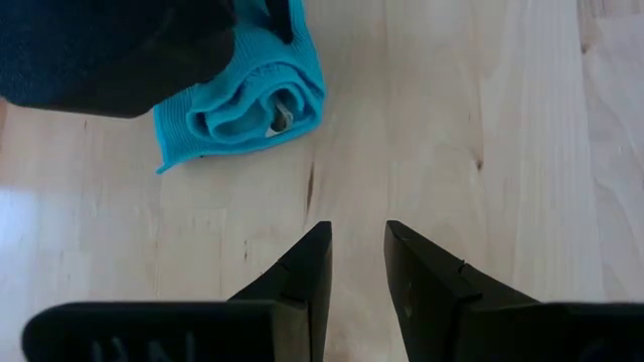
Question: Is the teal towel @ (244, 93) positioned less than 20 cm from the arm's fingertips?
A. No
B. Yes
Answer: B.

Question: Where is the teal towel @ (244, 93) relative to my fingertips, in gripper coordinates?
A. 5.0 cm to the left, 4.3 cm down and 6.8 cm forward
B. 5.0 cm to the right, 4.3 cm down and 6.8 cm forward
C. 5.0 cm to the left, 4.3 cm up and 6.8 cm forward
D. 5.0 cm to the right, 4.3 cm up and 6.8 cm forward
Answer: C.

